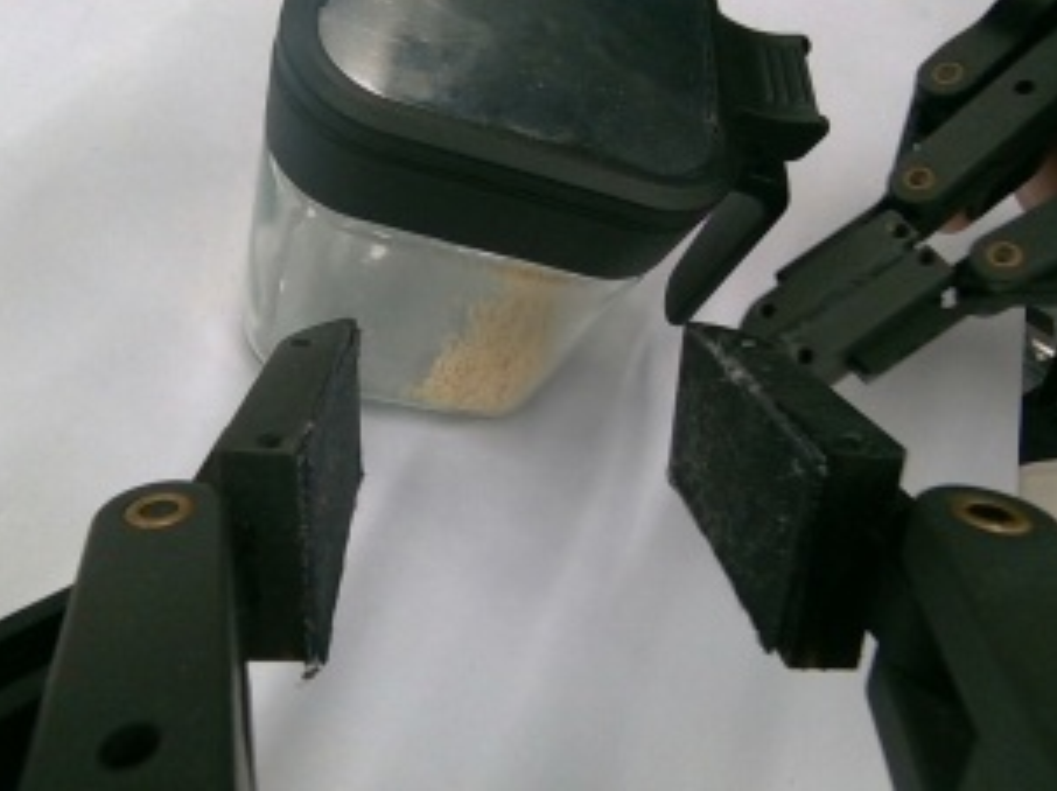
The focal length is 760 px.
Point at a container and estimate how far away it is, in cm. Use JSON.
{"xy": [512, 134], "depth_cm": 11.0}
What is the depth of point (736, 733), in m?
0.170
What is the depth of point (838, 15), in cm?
31.4
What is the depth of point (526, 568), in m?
0.173
